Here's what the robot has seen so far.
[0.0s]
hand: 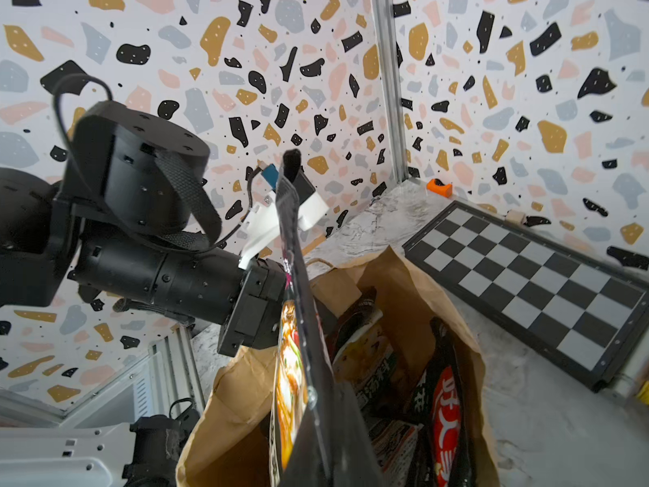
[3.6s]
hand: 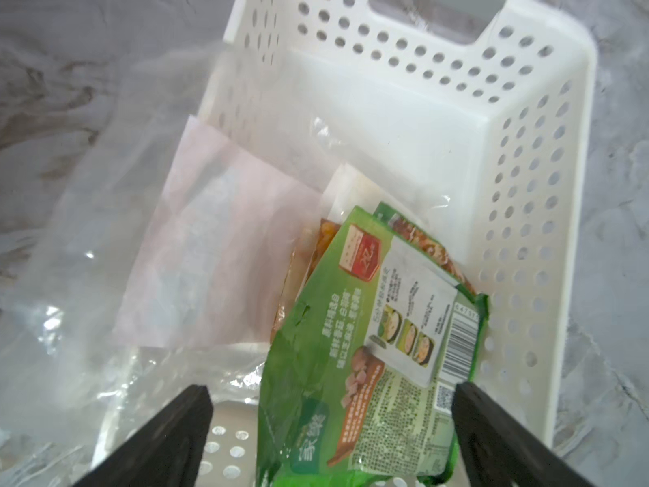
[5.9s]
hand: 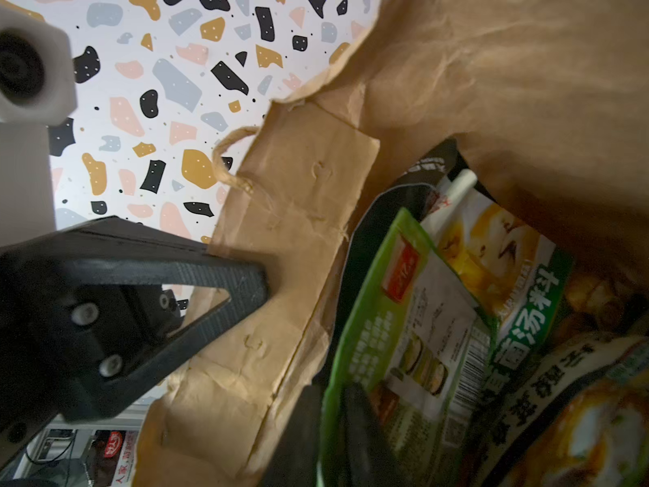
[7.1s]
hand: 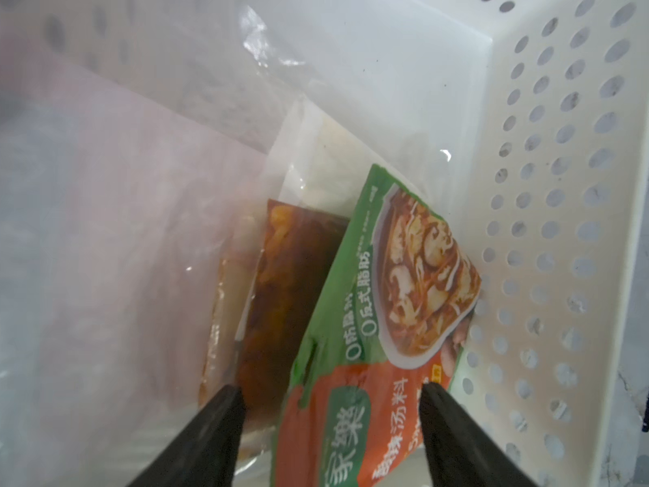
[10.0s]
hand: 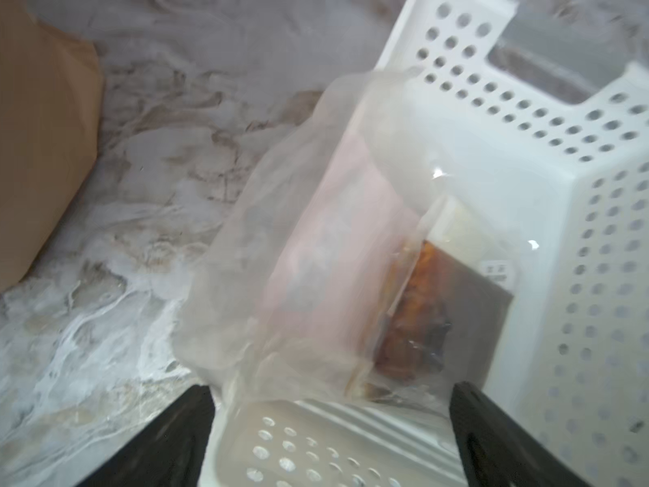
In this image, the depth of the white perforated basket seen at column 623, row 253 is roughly seven inches.
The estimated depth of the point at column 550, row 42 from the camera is seven inches.
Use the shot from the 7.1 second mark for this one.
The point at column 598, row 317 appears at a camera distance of four inches.
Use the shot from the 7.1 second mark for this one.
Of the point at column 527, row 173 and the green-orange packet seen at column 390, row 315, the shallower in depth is the green-orange packet seen at column 390, row 315.
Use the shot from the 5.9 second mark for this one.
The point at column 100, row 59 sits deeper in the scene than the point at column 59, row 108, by eleven inches.
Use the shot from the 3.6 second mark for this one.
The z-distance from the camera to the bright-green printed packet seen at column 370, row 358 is six inches.
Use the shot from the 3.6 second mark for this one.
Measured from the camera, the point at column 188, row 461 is three inches away.
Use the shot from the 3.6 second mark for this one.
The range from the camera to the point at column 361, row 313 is six inches.
